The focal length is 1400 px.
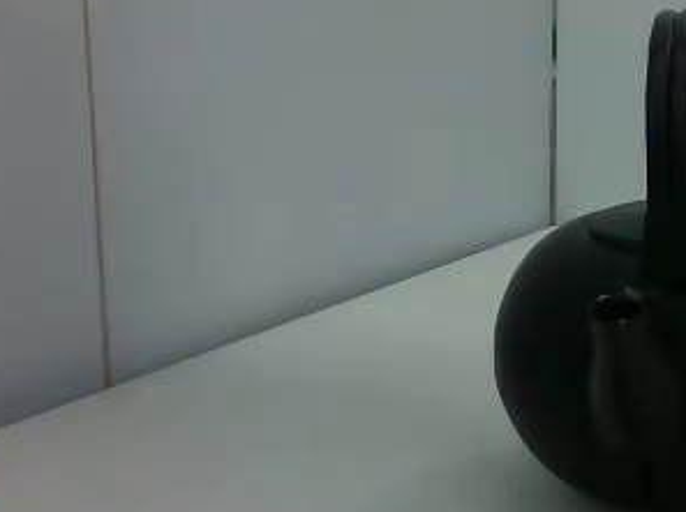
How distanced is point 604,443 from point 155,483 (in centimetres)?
16.7

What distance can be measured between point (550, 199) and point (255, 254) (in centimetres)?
30.7

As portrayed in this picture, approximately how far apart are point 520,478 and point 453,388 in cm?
10.9

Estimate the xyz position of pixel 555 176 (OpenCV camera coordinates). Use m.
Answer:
(0.143, -0.054, 0.942)

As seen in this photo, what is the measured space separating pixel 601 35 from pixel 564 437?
0.502 metres

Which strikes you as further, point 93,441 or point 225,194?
point 225,194

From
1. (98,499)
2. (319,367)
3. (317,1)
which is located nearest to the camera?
(98,499)

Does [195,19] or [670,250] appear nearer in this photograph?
[670,250]

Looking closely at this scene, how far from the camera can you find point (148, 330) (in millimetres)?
648

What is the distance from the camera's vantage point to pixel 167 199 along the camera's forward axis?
2.120ft

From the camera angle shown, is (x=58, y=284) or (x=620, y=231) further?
(x=58, y=284)

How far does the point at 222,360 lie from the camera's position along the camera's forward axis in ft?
2.162

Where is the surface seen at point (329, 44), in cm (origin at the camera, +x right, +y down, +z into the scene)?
(-0.7, -11.0, 72.8)

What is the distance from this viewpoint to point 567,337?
44.8cm

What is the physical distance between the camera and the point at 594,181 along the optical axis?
928 millimetres

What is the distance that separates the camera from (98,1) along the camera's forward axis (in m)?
0.597

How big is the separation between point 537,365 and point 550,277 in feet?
0.096

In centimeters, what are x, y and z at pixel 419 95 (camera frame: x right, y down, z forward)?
(4.4, -9.2, 80.1)

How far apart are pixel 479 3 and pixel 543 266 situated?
40.0cm

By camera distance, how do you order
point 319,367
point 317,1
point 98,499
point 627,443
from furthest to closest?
point 317,1 → point 319,367 → point 98,499 → point 627,443

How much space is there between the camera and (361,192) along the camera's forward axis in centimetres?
76.7

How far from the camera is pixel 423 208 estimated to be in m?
0.818

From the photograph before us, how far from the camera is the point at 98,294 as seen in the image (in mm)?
619
